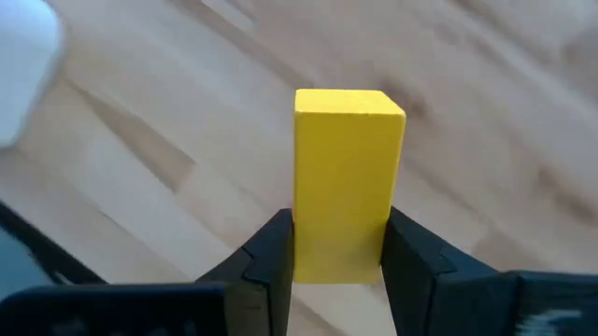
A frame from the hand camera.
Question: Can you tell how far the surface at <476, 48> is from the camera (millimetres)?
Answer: 182 millimetres

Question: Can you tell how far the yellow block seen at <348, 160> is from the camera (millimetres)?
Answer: 82 millimetres

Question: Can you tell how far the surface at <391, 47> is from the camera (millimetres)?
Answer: 188 millimetres

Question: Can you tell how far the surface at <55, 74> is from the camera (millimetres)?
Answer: 222 millimetres

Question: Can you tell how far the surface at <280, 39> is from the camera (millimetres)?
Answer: 196 millimetres

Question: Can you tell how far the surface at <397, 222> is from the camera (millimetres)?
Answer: 90 millimetres

